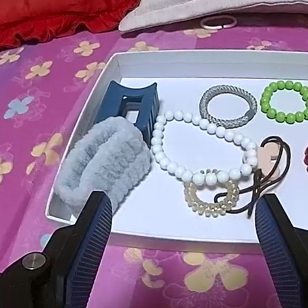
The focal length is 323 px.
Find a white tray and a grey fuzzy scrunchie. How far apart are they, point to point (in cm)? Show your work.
White tray: at (133, 61), depth ≈ 35.3 cm
Grey fuzzy scrunchie: at (102, 166), depth ≈ 22.2 cm
Offset in the image plane ≈ 10.0 cm
Depth offset = 35.3 - 22.2 = 13.1 cm
Distance = sqrt(offset in the image plane^2 + depth offset^2) = sqrt(10.0^2 + 13.1^2) = 16.5 cm
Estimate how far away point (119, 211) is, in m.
0.242
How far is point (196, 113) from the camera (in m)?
0.317
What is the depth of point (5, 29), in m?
0.463
